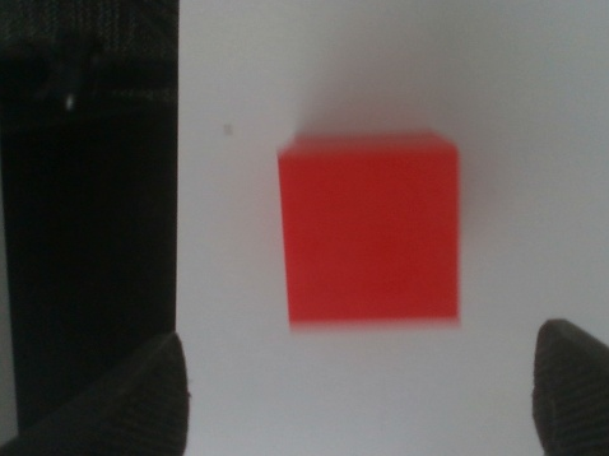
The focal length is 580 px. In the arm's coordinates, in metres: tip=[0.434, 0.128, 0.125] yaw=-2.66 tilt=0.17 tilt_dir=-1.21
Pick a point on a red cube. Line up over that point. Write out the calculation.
Red cube: pixel (371, 232)
Spot straight below the gripper: (356, 304)
Offset right in the image: about 0.005 m
Offset up in the image: about 0.021 m
Image right, in the arm's axes = (cos(yaw), sin(yaw)) = (cos(-2.66), sin(-2.66)) = (-0.886, -0.463)
Image up, in the arm's axes = (-sin(yaw), cos(yaw)) = (0.463, -0.886)
Move = offset right * image right + offset up * image up = 0.005 * (-0.886, -0.463) + 0.021 * (0.463, -0.886) = (0.005, -0.021) m
New position = tip + move = (0.434, 0.128) + (0.005, -0.021) = (0.439, 0.107) m
Distance to move = sqrt(0.005^2 + (-0.021)^2) = 0.022 m
Lined up already (within 0.02 m)? 0.022 >= 0.02, so no
